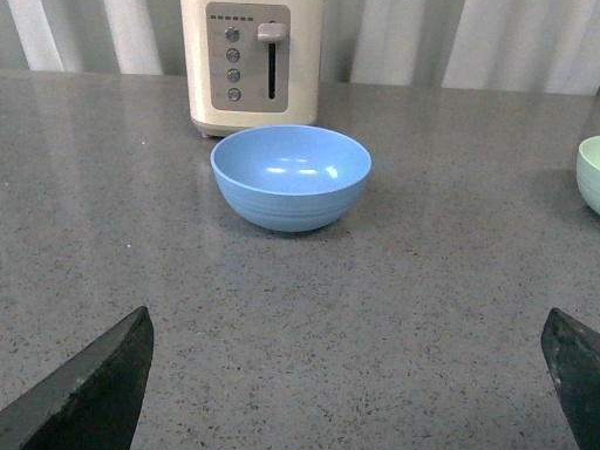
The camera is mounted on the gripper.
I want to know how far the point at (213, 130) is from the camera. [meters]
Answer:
Around 0.535m.
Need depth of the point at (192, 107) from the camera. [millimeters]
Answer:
It's 535mm away.
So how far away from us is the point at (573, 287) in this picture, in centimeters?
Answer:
34.5cm.
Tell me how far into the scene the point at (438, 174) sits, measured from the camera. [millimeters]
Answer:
Around 505mm.
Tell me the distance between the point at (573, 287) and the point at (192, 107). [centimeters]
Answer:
Best guess: 41.9cm.
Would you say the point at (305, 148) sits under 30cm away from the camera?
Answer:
No
